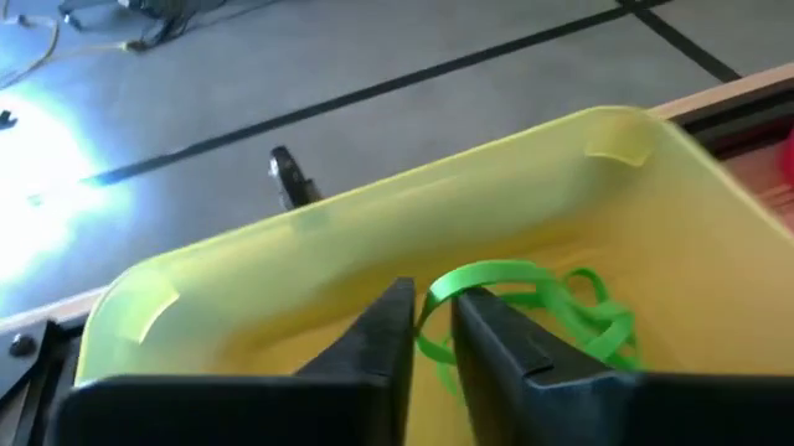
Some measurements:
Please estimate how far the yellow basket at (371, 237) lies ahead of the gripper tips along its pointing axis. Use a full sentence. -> Along where the gripper points, the separation between its tips and the yellow basket at (371, 237) is 3.6 cm.
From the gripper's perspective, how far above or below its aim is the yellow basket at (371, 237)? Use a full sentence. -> The gripper's vertical error to the yellow basket at (371, 237), expressed in its own frame, is 0.3 cm up.
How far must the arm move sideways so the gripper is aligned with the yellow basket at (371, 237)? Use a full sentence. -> Seen from the wrist camera, the yellow basket at (371, 237) is offset from the fingertips by 2.0 cm to the left.
